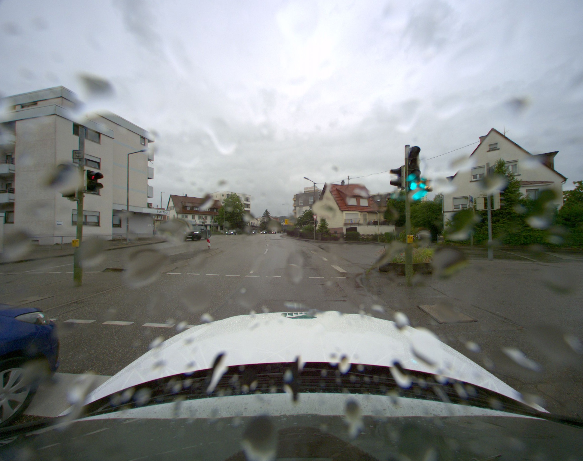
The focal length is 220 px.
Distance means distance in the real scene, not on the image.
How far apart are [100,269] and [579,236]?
28.6 m

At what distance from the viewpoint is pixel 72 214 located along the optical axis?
21.2m

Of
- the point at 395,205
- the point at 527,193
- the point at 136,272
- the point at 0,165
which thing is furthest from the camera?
the point at 395,205

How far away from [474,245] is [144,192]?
39.7 meters

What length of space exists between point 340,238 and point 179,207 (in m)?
61.0

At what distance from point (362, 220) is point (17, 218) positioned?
39.3m

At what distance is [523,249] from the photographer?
16.4 metres

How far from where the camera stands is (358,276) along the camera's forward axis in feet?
23.0

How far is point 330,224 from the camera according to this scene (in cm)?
3533

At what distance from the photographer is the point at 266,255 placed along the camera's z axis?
1283 cm

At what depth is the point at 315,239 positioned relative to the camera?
103 ft

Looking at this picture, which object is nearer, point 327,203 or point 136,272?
point 136,272

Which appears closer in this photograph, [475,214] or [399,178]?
[399,178]

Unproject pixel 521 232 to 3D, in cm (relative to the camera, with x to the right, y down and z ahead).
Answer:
(1803, 23, 1738)

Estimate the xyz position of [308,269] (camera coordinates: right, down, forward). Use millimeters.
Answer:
(477, 1518, 8388)

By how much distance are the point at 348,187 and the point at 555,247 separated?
25.1 m

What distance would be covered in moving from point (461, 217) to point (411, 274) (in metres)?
19.0

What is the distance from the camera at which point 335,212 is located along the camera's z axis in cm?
3437

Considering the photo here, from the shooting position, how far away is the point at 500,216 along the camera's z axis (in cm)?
1847

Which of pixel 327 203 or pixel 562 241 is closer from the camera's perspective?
pixel 562 241

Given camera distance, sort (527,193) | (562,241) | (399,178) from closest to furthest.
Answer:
(399,178) < (562,241) < (527,193)

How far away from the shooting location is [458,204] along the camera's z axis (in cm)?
2295

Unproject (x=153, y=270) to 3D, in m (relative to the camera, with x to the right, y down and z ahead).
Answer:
(-4.94, 1.40, 7.56)
